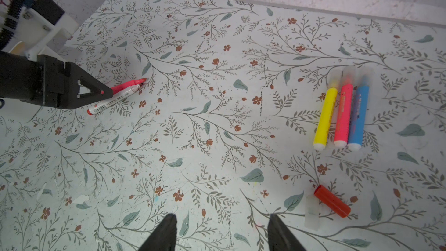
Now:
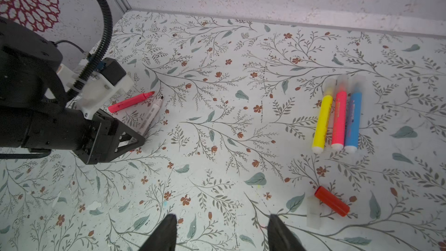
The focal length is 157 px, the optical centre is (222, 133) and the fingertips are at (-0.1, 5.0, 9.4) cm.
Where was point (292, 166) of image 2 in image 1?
[291, 163]
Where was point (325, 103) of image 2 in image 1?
[329, 97]
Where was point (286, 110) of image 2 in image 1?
[287, 103]
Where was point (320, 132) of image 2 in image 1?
[323, 128]
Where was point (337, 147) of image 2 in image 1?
[340, 144]
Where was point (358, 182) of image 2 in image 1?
[360, 181]
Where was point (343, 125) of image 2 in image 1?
[348, 121]
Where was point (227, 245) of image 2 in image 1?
[220, 244]
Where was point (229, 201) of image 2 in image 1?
[224, 198]
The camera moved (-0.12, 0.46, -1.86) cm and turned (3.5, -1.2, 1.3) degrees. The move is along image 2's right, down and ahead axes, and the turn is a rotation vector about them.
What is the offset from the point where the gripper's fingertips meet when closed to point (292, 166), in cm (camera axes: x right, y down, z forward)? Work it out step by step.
In image 1: (291, 163)
Lens distortion: small
Without the rotation = (291, 163) rotated by (-3.5, 1.2, -1.3) degrees = (297, 172)
Parallax in y = 172 − 166 = 6 px, too small to triangulate
Estimated depth ≈ 24.6 cm
Right of the camera ≈ 11.0 cm
Down from the camera ≈ 4.9 cm
From the fingertips = (right, down, depth) − fingertips = (11.0, 4.9, 24.6) − (-0.1, 5.0, 9.4) = (11.1, -0.1, 15.2) cm
Between the fingers? no
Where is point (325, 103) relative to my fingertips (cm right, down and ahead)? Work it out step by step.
In image 1: (329, 97)
Lens distortion: small
Without the rotation = (329, 97) rotated by (-3.5, 1.2, -1.3) degrees = (332, 104)
Parallax in x = 332 − 325 = 7 px, too small to triangulate
Estimated depth ≈ 26.1 cm
Right of the camera ≈ 17.2 cm
Down from the camera ≈ -4.7 cm
From the fingertips = (right, down, depth) − fingertips = (17.2, -4.7, 26.1) − (-0.1, 5.0, 9.4) = (17.3, -9.7, 16.7) cm
Between the fingers? no
